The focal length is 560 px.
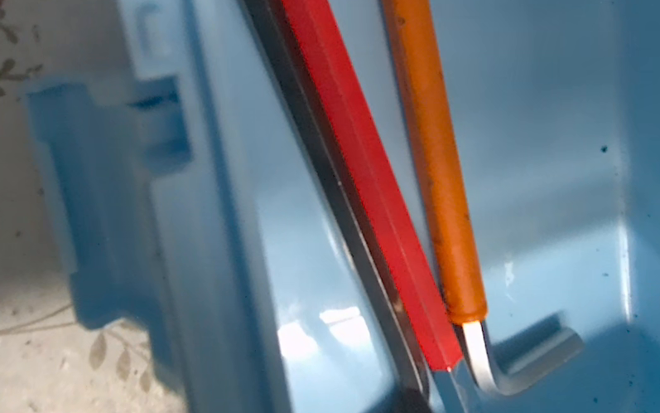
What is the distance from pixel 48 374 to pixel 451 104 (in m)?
0.114

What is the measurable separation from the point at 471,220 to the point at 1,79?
0.122m

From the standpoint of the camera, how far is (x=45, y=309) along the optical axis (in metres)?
0.128

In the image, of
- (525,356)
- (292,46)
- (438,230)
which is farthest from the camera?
(525,356)

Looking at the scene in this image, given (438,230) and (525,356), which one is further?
(525,356)

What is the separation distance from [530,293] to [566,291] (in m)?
0.014

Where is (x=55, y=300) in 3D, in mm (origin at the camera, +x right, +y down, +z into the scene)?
(-61, 18, 128)

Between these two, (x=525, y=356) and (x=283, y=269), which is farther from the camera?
(x=525, y=356)

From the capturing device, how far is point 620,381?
0.194 metres

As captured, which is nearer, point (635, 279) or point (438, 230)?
point (438, 230)

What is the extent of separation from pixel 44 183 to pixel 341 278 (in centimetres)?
7.5

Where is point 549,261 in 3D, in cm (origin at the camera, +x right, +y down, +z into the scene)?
(6.6, 1.4, 17.5)

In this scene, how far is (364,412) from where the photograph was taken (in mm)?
165

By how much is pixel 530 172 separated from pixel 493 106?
23mm

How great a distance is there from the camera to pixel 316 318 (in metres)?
0.152

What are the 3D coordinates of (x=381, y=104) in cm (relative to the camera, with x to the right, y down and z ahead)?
(1.3, -2.5, 14.1)

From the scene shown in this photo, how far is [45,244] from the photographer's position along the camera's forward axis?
124 mm

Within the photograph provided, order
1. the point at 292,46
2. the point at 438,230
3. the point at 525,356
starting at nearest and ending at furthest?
1. the point at 292,46
2. the point at 438,230
3. the point at 525,356

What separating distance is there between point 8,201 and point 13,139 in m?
0.012

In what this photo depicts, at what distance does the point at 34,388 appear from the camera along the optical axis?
132 millimetres

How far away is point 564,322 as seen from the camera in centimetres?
18.3

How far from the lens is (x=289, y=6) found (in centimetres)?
12.1

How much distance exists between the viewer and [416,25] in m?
0.133
